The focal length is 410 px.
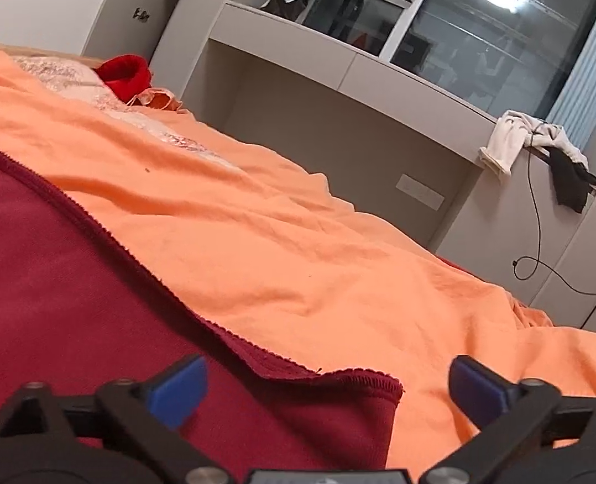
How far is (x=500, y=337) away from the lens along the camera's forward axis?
360 mm

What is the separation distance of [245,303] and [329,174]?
205.0cm

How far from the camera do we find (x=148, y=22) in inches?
78.25

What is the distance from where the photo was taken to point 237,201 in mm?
474

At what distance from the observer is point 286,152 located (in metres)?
2.34

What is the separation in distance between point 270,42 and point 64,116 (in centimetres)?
146.2

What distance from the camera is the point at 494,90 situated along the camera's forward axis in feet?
7.14

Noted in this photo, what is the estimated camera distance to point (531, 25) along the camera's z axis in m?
2.00

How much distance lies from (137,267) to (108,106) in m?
0.81

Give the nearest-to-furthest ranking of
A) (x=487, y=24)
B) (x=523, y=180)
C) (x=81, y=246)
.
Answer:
(x=81, y=246) < (x=523, y=180) < (x=487, y=24)

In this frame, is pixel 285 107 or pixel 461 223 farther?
pixel 285 107

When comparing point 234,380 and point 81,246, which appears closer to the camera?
point 234,380

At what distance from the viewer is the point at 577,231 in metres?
1.41

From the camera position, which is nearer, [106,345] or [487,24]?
[106,345]

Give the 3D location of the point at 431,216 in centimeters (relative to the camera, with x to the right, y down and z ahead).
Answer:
(72.2, -14.4, 214.0)

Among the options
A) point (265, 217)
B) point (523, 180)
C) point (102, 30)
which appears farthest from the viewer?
point (102, 30)

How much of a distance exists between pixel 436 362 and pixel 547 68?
8.287ft

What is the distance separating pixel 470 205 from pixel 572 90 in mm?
993

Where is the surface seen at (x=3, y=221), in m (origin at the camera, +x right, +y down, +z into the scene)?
(-0.181, -0.015, 0.203)

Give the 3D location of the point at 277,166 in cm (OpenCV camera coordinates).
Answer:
(-5.9, -21.4, 115.2)

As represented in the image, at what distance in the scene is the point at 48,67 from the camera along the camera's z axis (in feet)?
2.68

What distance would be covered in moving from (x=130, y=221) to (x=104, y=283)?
0.424 feet

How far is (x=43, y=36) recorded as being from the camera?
4.884ft
